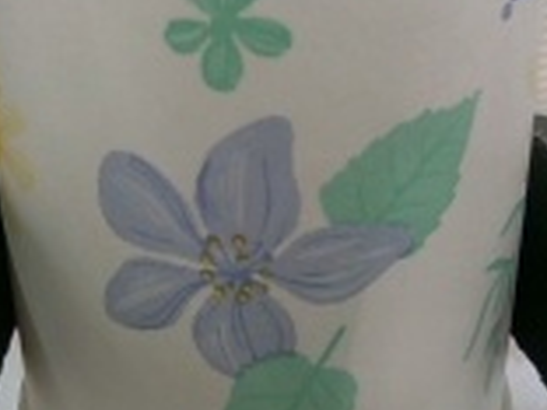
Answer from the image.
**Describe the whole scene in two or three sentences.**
The photo is a close-up of a pale surface decorated with floral designs. A large purple flower with five petals sits near the middle, with green leaves beside and below it. A small green four-lobed design is at the top, and there are dark areas at the left and right edges.

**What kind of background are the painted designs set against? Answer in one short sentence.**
They are set against a plain, pale off-white surface.

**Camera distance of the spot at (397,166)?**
~7.6 centimeters

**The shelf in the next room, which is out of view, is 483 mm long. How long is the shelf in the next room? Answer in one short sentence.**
The shelf in the next room is 483 mm long.

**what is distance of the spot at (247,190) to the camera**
~7.4 centimeters

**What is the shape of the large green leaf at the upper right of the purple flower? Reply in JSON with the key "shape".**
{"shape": "pointed oval with jagged edges"}

